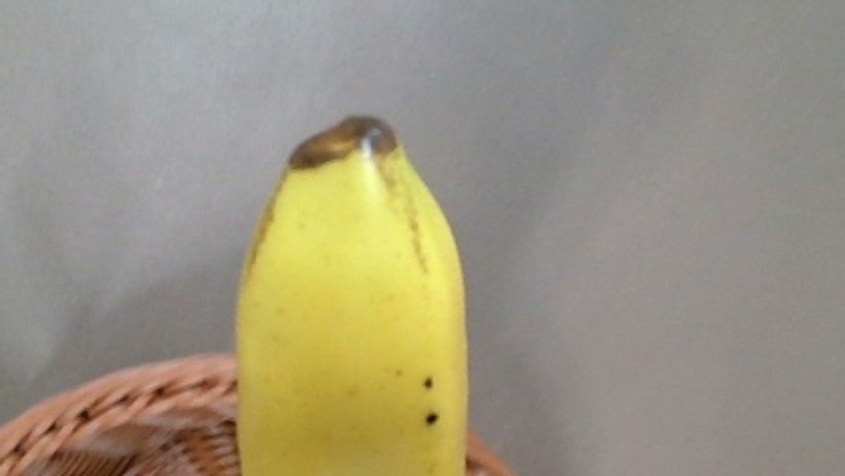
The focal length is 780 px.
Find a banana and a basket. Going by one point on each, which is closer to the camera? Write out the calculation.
Banana: pixel (351, 299), depth ≈ 10.6 cm
Basket: pixel (117, 464), depth ≈ 28.9 cm
Depths: 10.6 < 28.9
Closer: banana
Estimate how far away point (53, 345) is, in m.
0.296
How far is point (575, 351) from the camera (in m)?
0.339
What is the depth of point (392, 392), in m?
0.110
